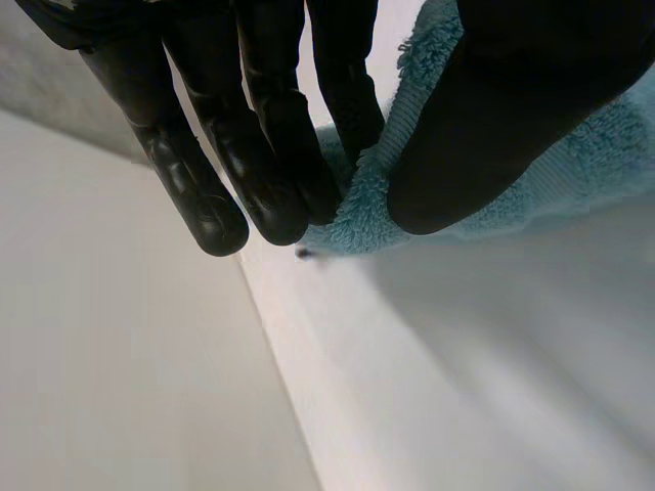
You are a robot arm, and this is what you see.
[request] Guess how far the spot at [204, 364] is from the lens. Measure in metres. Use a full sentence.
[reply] From the viewpoint of this photo, the spot at [204, 364] is 0.484 metres away.
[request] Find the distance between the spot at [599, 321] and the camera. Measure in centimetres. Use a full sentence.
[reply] The z-distance from the camera to the spot at [599, 321] is 20.7 centimetres.
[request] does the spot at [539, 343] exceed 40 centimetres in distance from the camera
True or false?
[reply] False
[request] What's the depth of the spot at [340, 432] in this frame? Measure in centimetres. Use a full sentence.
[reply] The spot at [340, 432] appears at a camera distance of 37.6 centimetres.
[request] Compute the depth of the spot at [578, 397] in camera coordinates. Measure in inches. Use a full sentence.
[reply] From the viewpoint of this photo, the spot at [578, 397] is 8.5 inches away.
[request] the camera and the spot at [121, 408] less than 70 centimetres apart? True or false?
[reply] True
